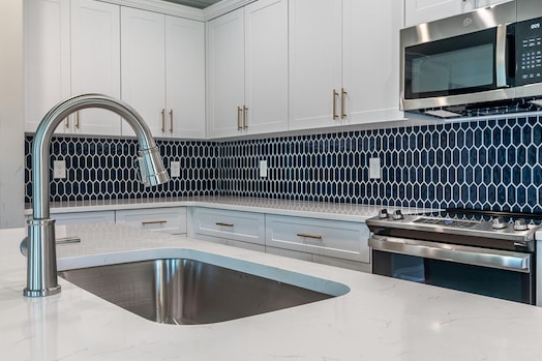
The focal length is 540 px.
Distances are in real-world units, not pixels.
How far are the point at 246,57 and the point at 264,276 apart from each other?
9.13 feet

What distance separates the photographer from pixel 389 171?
3.24 metres

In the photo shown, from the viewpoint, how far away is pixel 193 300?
1527 mm

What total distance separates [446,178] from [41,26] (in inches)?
106

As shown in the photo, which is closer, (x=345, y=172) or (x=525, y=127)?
(x=525, y=127)

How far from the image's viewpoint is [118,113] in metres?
1.00

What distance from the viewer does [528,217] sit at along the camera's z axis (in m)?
2.50

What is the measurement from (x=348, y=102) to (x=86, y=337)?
97.1 inches

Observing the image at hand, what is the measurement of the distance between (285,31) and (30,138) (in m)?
1.92

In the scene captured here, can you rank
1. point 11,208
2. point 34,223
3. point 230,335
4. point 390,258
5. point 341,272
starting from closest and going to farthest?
point 230,335 < point 34,223 < point 341,272 < point 390,258 < point 11,208

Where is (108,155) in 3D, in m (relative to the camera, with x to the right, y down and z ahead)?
(-1.23, -0.19, 4.14)

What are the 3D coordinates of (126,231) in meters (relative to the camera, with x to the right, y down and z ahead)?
(-0.53, 0.19, 2.00)

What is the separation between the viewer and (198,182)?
15.3 ft

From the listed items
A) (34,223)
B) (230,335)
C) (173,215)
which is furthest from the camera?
(173,215)

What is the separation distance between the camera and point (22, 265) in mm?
1353

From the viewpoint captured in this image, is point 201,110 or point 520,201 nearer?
point 520,201

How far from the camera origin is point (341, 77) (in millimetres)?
3089

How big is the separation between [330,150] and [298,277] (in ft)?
8.19

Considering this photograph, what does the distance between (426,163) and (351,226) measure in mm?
670

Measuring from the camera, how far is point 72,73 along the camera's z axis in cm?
369

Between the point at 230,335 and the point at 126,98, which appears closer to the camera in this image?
the point at 230,335

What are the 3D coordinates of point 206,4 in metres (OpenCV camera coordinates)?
(-0.56, -1.52, 4.71)

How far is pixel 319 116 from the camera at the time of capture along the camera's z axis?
3263 millimetres
